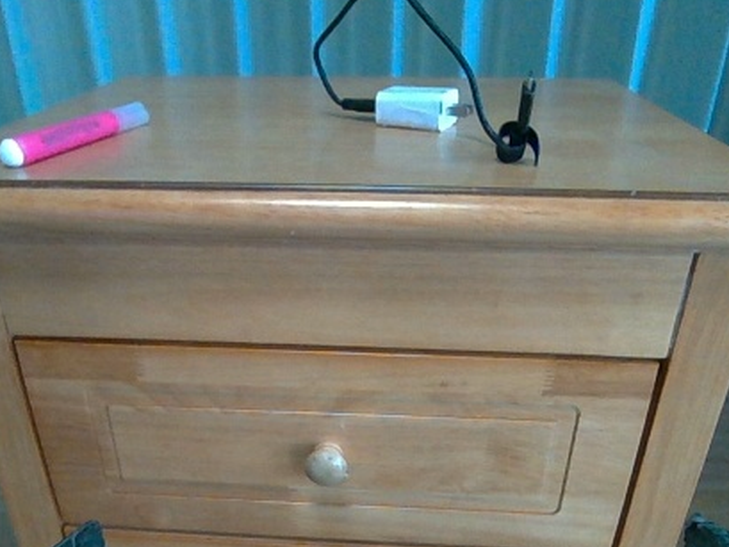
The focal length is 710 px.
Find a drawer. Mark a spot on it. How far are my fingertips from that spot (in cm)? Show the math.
Where the fingertips would meet: at (382, 540), depth ≈ 10.0 cm
Drawer: at (257, 442), depth ≈ 42.2 cm
Forward = object depth - fingertip depth = 42.2 - 10.0 = 32.2 cm
Right of the fingertips ≈ -4.9 cm
Down from the fingertips ≈ 1.4 cm
Total distance = √(forward² + right² + down²) = √(32.2² + (-4.9)² + 1.4²) = 32.6 cm
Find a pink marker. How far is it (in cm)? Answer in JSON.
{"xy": [27, 148], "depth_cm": 36.1}
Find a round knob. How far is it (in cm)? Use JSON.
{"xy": [328, 469], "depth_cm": 41.4}
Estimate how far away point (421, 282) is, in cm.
36.0
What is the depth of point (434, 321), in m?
0.374
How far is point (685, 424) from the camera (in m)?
0.403
